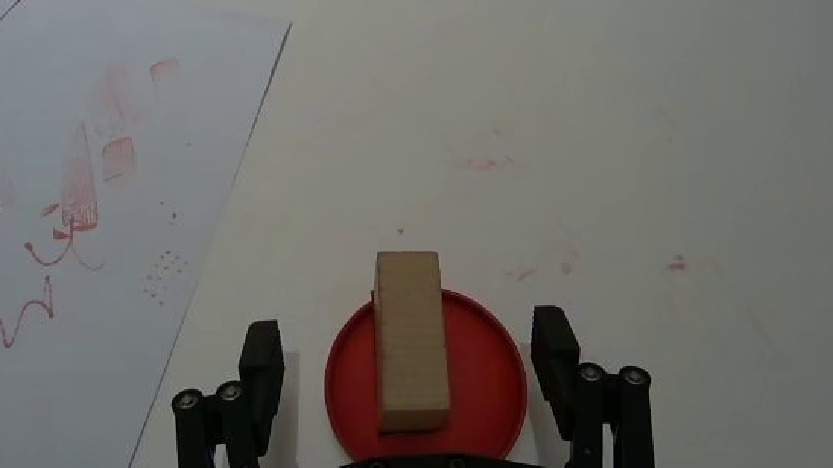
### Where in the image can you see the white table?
<636, 41>

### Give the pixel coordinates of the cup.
no cup in view

